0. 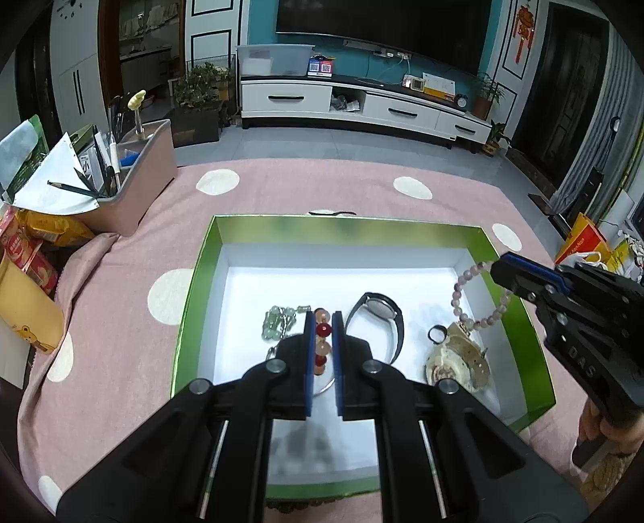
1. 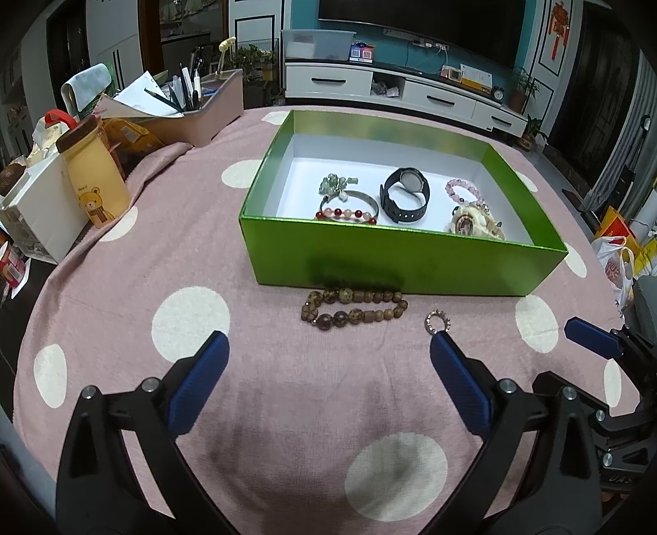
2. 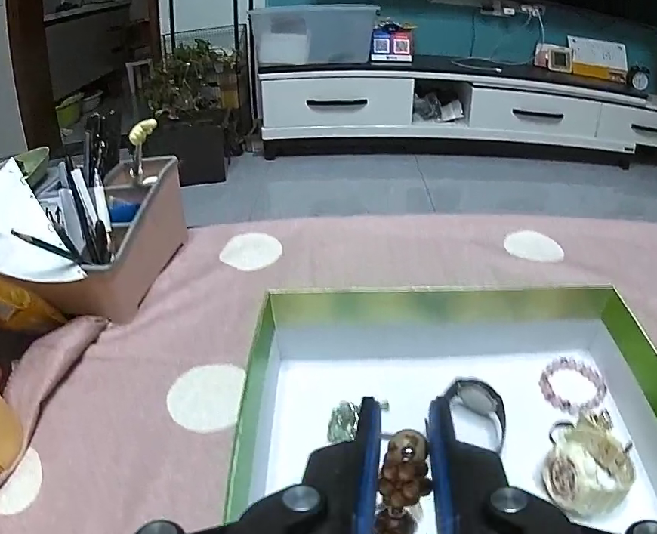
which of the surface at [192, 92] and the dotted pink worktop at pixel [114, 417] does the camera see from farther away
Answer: The surface at [192, 92].
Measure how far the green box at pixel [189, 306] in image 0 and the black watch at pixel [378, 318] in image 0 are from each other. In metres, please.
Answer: Around 0.170 m.
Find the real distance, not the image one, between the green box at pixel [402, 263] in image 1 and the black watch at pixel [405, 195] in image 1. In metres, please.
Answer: Around 0.148 m.
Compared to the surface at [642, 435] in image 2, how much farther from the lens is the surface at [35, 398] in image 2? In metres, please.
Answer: Around 0.068 m.
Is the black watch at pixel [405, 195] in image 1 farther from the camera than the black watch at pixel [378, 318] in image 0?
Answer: Yes.
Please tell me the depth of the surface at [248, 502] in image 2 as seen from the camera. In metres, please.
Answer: Around 0.230 m.
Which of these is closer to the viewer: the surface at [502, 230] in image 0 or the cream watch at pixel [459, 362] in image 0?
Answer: The cream watch at pixel [459, 362] in image 0.
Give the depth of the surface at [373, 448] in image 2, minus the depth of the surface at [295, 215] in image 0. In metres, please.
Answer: -0.109 m.
